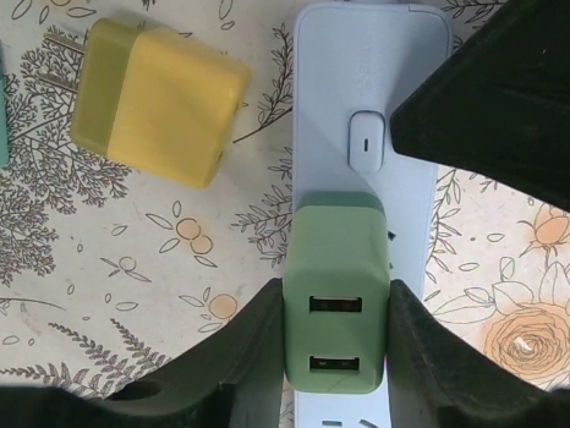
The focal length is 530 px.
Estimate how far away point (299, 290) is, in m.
0.123
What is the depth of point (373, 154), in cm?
15.4
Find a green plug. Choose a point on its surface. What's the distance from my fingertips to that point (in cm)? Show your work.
Where the fingertips would meet: at (338, 288), depth ≈ 14.9 cm
Green plug: at (338, 262), depth ≈ 12.2 cm
Ahead = object depth − fingertip depth = 12.2 − 14.9 = -2.7 cm
Right of the fingertips ≈ 0.0 cm
Down from the fingertips ≈ -0.9 cm
Straight-line distance = √(ahead² + right² + down²) = √((-2.7)² + 0.0² + (-0.9)²) = 2.8 cm
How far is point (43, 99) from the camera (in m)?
0.182
